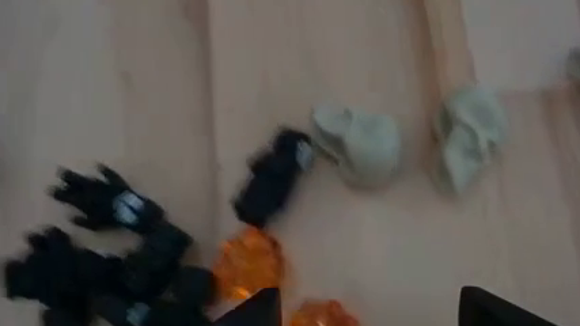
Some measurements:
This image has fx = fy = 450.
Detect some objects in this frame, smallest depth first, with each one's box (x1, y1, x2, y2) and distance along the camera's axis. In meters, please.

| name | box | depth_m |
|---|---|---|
| black toy figure | [121, 221, 193, 302] | 0.130 |
| orange translucent gem | [213, 227, 285, 300] | 0.131 |
| beige rubber piece | [312, 105, 402, 189] | 0.133 |
| beige rubber piece | [431, 87, 508, 196] | 0.135 |
| black toy figure | [234, 129, 314, 230] | 0.136 |
| black toy figure | [50, 164, 164, 235] | 0.138 |

